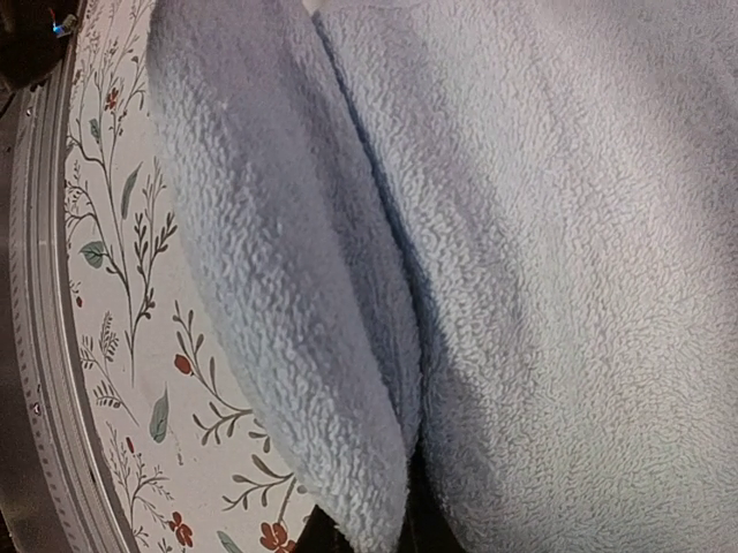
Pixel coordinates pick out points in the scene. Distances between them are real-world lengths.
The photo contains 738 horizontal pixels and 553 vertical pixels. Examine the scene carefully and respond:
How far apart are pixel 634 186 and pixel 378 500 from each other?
0.284 ft

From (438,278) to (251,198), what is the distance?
0.04 meters

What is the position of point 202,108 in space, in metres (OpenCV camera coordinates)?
(-0.036, -0.035, 0.073)

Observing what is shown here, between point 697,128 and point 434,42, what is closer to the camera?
point 697,128

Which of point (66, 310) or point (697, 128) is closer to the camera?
point (697, 128)

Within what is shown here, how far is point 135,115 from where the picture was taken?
0.17m

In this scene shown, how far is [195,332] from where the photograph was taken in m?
0.14

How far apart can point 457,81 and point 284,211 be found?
0.06 meters

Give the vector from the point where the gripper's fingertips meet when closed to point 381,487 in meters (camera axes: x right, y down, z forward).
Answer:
(0.001, -0.011, -0.025)

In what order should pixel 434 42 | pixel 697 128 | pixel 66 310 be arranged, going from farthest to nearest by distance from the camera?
pixel 66 310 > pixel 434 42 > pixel 697 128

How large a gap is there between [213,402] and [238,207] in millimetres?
91

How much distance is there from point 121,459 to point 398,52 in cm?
22.1

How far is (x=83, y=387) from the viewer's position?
0.18 m

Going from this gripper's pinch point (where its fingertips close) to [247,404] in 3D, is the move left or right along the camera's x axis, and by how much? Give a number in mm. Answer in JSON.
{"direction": "left", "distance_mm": 44}

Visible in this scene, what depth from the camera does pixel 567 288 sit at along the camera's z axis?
0.08 meters

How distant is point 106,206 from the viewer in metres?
0.17

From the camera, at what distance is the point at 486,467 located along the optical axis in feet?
0.28

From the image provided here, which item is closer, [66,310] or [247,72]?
[247,72]

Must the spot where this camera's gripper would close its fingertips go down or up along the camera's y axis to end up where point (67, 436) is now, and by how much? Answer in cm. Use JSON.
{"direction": "down", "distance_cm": 5.6}

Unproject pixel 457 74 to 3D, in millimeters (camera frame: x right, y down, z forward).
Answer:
(22, -52, 92)

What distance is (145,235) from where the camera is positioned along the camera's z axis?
154mm

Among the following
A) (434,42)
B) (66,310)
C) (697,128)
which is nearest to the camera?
(697,128)

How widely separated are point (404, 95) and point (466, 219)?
3.7 cm

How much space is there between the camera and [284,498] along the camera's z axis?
0.389ft

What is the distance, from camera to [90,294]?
0.18 metres

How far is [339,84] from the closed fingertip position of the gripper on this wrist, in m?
0.10

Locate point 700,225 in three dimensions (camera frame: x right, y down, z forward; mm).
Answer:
(74, -11, 66)
